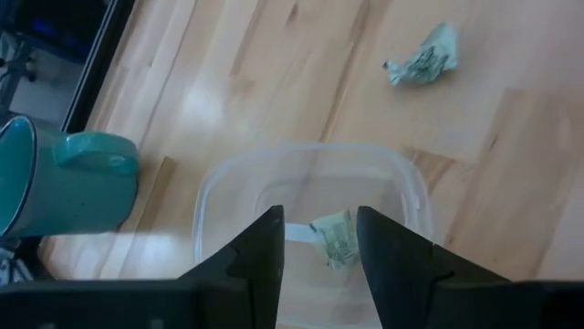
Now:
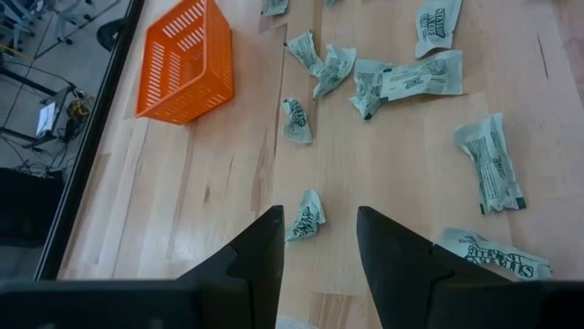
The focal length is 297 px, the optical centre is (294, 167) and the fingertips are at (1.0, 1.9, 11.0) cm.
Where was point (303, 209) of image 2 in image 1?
[425, 49]
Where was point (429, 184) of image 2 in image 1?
out of view
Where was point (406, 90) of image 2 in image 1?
out of view
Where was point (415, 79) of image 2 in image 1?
out of view
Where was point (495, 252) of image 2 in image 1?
out of view
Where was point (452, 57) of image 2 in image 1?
out of view
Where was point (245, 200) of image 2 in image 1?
[342, 29]
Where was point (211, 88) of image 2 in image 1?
out of view
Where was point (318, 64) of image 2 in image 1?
out of view
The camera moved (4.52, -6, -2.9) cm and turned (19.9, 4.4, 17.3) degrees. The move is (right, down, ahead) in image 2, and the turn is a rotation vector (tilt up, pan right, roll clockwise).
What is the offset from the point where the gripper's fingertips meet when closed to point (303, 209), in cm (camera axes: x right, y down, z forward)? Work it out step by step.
Match in image 1: (425, 49)
Lens distortion: small
Without the rotation = (425, 49) rotated by (-19.9, -4.4, -17.3) degrees = (367, 132)
Parallax in y = 132 - 209 = -77 px
Pixels from centre = 132 - 167 = -35 px
Depth = (focal length * move down - pixels from centre * move ahead) / parallax = (297 * (-6) - (-35) * (-2.9)) / (-77) = (-1782 - 101.5) / (-77) = -1883.5 / (-77) = 24.5 cm
Right of the camera = (x - centre x) * depth / focal length = (303 - 294) * 24.5 / 297 = 0.7 cm
Down from the camera = (y - centre y) * depth / focal length = (209 - 167) * 24.5 / 297 = 3.5 cm
From the fingertips = (right, down, depth) - fingertips = (0.7, 3.5, 24.5) - (1.0, 1.9, 11.0) = (-0.3, 1.6, 13.5) cm
Is that point where the fingertips would close? no
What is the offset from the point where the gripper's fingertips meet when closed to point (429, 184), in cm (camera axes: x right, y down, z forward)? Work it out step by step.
Match in image 1: out of view, so can't triangulate
Depth by eye: about 20.3 cm
Right of the camera = (x - centre x) * depth / focal length = (429 - 294) * 20.3 / 297 = 9.2 cm
Down from the camera = (y - centre y) * depth / focal length = (184 - 167) * 20.3 / 297 = 1.2 cm
From the fingertips = (right, down, depth) - fingertips = (9.2, 1.2, 20.3) - (1.0, 1.9, 11.0) = (8.2, -0.7, 9.3) cm
Is that point where the fingertips would close? no
